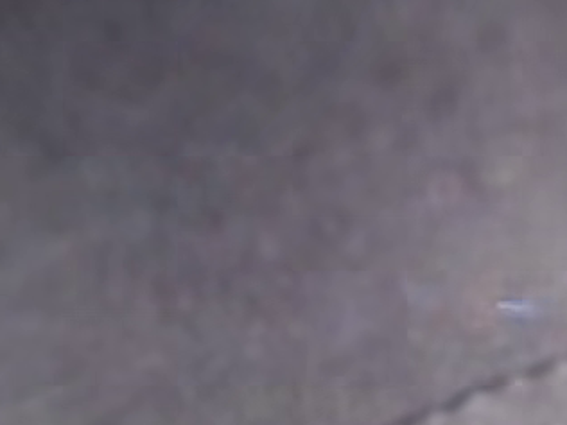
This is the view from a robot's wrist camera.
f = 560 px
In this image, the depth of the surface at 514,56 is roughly 0.052 metres.
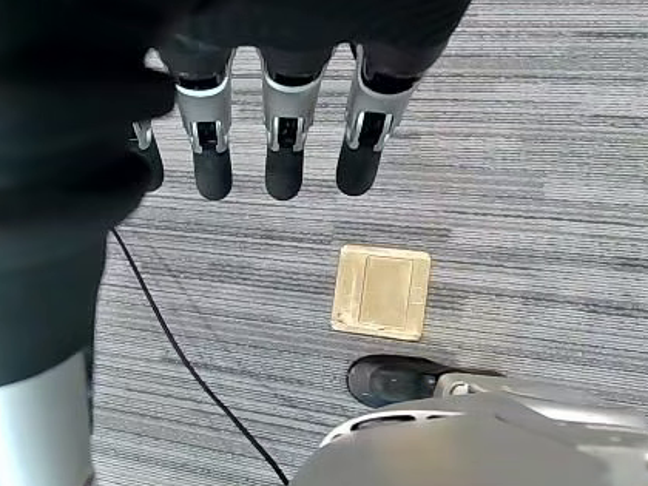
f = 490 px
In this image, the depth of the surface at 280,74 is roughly 0.136 metres.
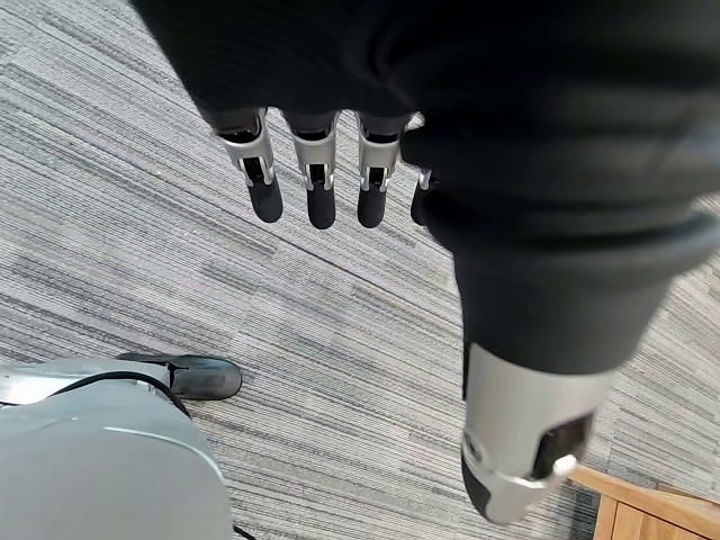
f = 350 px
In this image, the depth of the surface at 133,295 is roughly 0.523 metres.
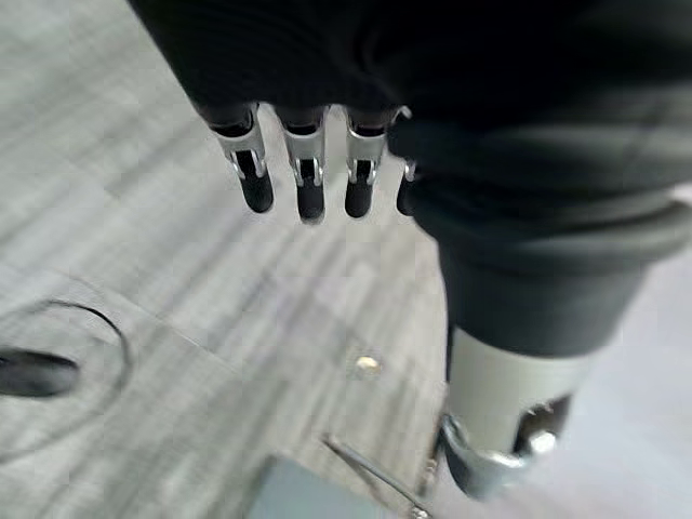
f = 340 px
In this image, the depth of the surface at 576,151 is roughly 0.044 metres.
